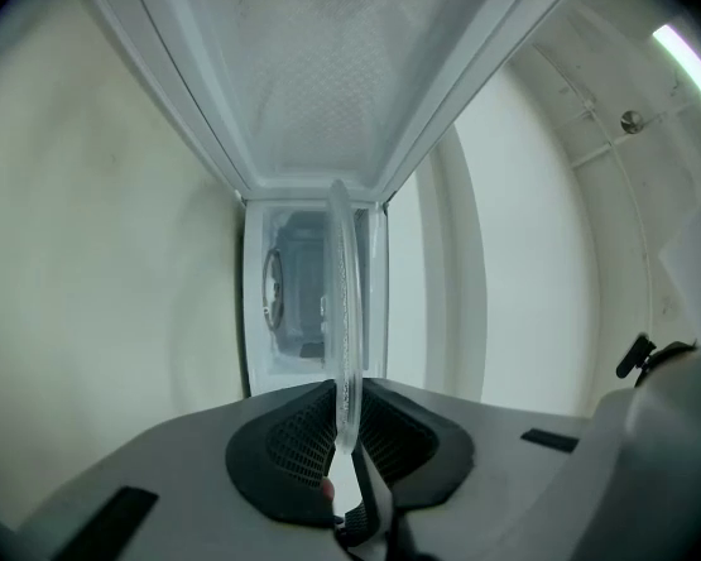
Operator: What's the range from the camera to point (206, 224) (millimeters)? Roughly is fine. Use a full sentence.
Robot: The distance from the camera to point (206, 224) is 202 millimetres.
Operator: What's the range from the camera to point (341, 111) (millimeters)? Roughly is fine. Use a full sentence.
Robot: The distance from the camera to point (341, 111) is 144 millimetres.
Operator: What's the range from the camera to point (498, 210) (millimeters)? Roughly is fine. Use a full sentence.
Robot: The distance from the camera to point (498, 210) is 666 millimetres.
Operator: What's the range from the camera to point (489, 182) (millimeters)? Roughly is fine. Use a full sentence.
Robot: The distance from the camera to point (489, 182) is 679 millimetres.
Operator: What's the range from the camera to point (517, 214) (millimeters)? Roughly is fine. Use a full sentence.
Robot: The distance from the camera to point (517, 214) is 694 millimetres.
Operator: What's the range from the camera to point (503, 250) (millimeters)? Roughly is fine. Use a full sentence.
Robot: The distance from the camera to point (503, 250) is 643 millimetres.
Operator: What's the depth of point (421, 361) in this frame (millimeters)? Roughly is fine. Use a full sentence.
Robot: The depth of point (421, 361) is 690 millimetres.
